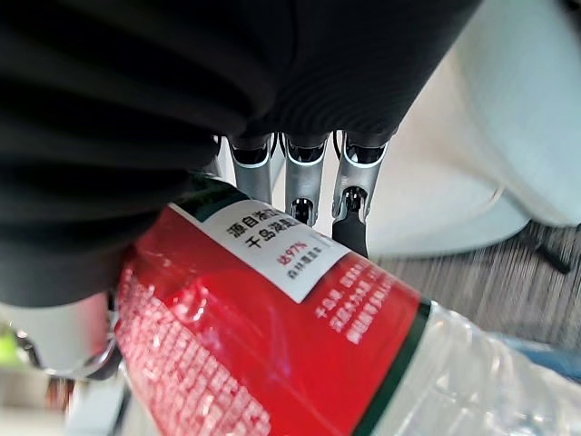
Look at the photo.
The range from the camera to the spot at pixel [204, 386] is 0.064 m.
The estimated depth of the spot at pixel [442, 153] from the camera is 0.336 m.
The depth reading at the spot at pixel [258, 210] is 0.086 m.
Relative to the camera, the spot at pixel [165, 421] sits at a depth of 0.068 m.
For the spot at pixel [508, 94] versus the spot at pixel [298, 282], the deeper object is the spot at pixel [508, 94].
